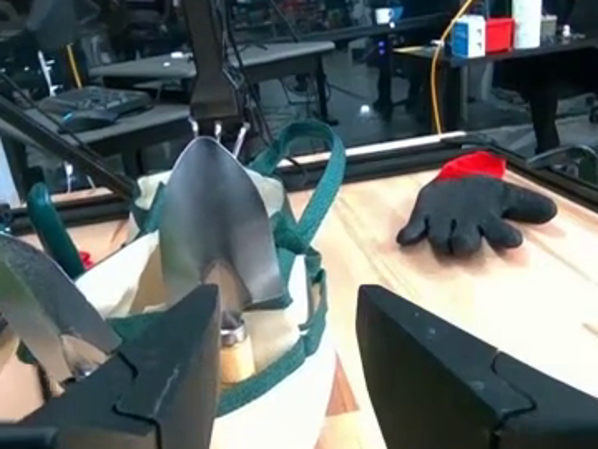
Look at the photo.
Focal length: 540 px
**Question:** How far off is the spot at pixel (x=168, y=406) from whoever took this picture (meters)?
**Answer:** 0.062m

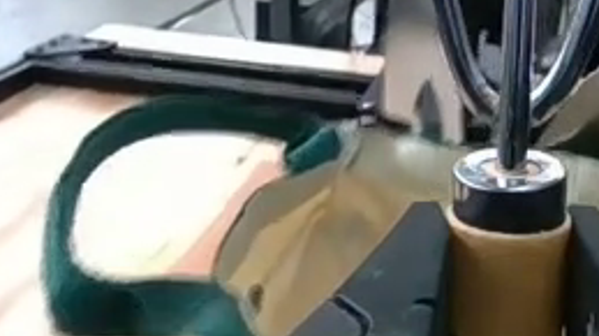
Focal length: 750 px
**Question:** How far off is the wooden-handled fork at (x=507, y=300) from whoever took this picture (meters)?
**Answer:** 0.095m

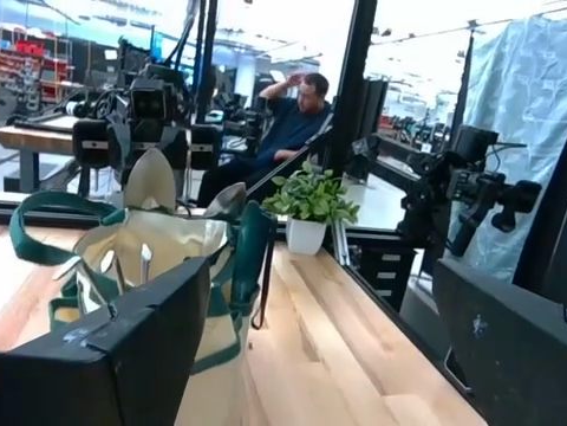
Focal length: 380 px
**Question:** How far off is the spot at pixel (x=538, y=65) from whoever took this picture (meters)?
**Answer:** 1.425m

